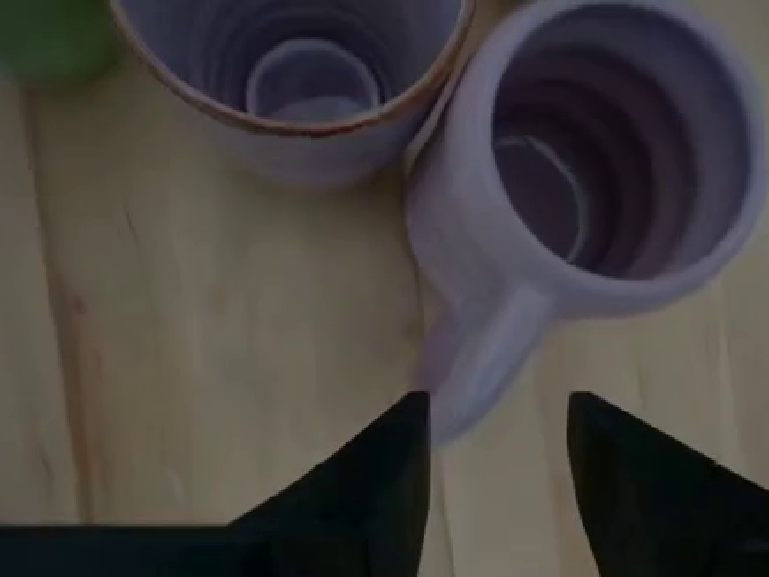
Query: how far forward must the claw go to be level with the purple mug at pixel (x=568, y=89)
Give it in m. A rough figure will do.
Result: around 0.09 m
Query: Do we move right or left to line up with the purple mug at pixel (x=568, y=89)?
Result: right
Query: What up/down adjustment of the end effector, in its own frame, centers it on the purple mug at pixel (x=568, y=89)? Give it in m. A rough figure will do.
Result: up by 0.06 m
